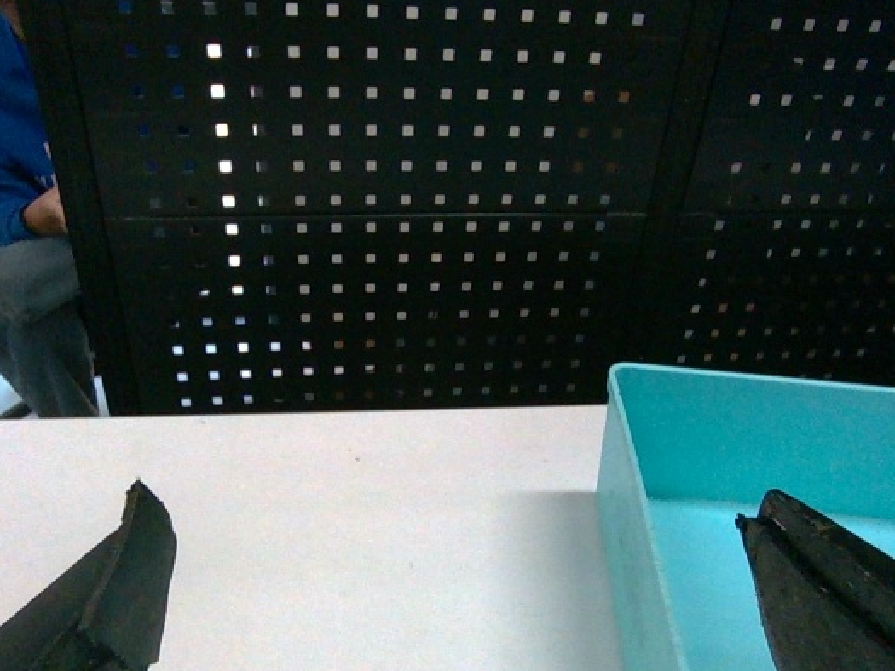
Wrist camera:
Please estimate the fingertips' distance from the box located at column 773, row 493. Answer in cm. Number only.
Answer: 4.6
